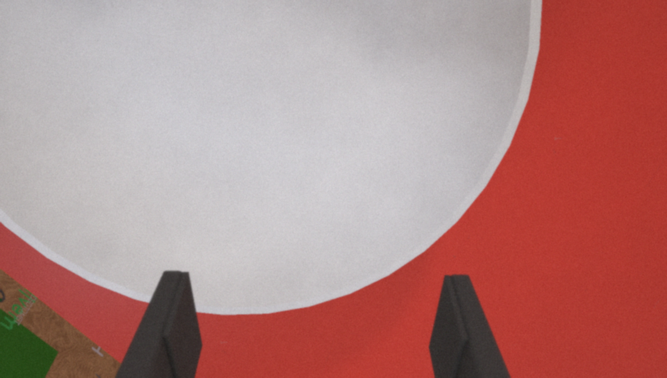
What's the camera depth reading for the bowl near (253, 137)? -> It's roughly 17.7 cm from the lens.
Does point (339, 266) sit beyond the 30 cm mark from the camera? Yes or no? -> no
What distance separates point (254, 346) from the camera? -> That's 22.5 cm.
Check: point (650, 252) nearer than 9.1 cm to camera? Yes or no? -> no
